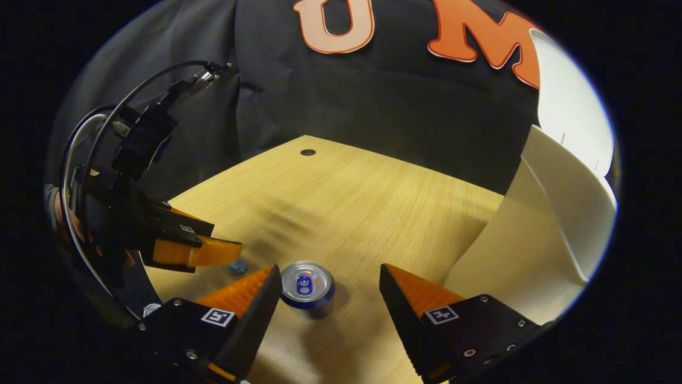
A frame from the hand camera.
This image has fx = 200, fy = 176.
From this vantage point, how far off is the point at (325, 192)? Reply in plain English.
Measured from the camera, the point at (325, 192) is 48.3 centimeters away.

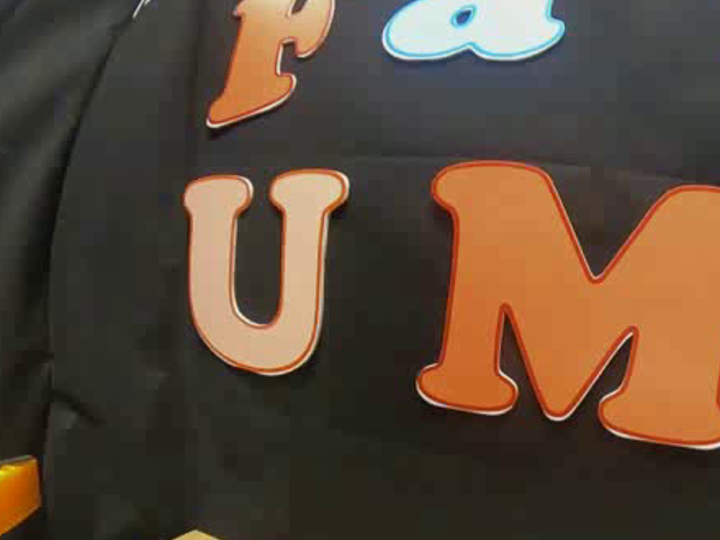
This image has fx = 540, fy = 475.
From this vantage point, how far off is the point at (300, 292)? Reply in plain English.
Measured from the camera, the point at (300, 292) is 63.2 centimeters away.

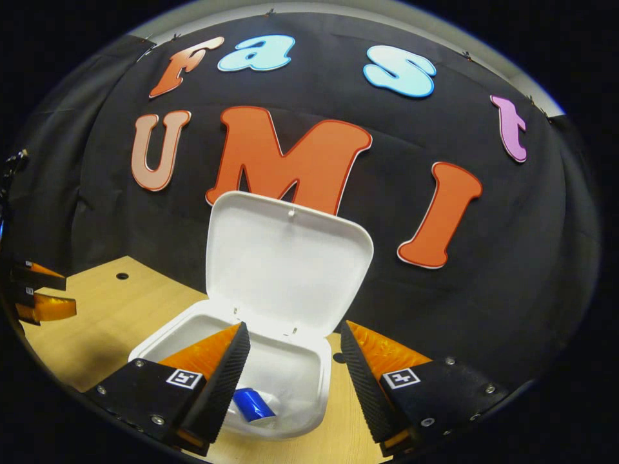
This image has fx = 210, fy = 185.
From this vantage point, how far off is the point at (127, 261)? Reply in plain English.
Measured from the camera, the point at (127, 261) is 59.9 centimeters away.

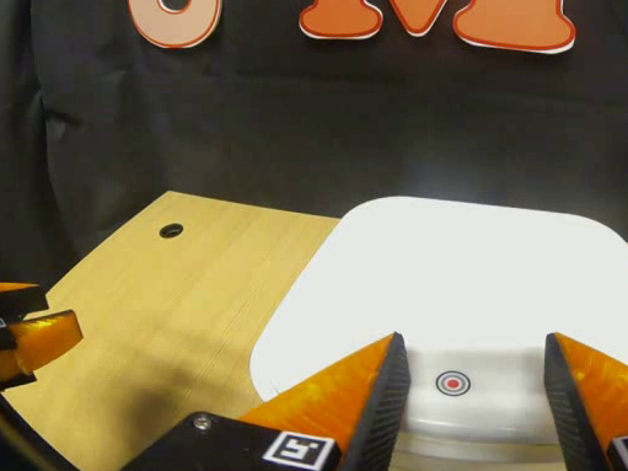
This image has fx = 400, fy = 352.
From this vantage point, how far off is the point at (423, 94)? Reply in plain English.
Measured from the camera, the point at (423, 94) is 44.5 centimeters away.

